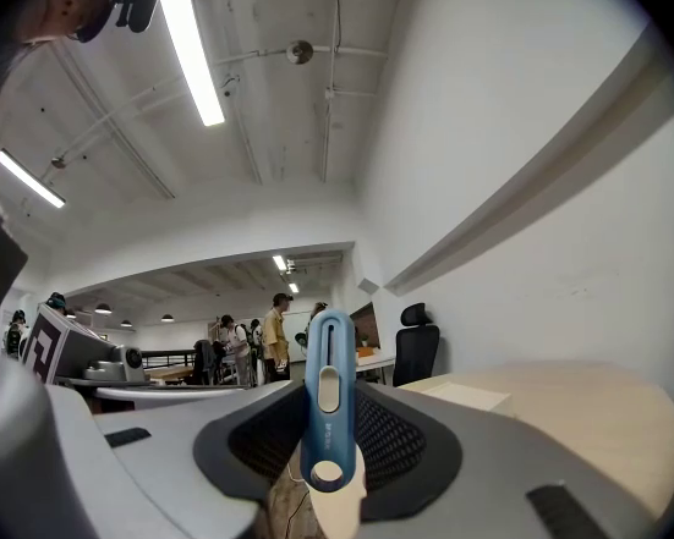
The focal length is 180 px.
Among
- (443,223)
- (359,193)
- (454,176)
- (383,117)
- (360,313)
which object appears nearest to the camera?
(454,176)

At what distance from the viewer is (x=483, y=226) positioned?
84.4cm

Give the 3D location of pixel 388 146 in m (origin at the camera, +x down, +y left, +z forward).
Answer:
(-1.098, -0.456, 1.451)

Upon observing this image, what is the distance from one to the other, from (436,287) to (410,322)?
0.408 m

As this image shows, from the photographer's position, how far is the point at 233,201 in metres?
2.323

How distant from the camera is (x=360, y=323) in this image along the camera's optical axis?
13.205ft

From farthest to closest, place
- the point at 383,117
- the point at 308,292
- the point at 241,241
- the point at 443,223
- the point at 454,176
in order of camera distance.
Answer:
the point at 308,292, the point at 241,241, the point at 383,117, the point at 443,223, the point at 454,176

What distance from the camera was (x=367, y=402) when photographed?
0.078 m

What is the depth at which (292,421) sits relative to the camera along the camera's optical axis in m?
0.076

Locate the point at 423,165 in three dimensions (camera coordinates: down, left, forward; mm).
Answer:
(-683, -564, 1063)

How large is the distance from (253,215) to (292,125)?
1224 millimetres

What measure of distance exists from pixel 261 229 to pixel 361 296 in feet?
6.608

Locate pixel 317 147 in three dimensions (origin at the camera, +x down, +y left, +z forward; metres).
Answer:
(-1.616, 0.245, 2.189)

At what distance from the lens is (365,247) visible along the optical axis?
226.0 cm

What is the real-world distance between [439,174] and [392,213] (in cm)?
69.3

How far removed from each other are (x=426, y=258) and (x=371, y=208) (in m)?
1.035

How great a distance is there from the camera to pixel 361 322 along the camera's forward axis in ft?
12.950

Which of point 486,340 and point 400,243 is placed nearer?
point 486,340

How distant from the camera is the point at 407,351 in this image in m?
1.467

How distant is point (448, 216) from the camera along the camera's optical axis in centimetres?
93.2

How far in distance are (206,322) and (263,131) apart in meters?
5.178

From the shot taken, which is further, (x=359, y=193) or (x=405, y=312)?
(x=359, y=193)

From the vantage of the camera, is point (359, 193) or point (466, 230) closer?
point (466, 230)
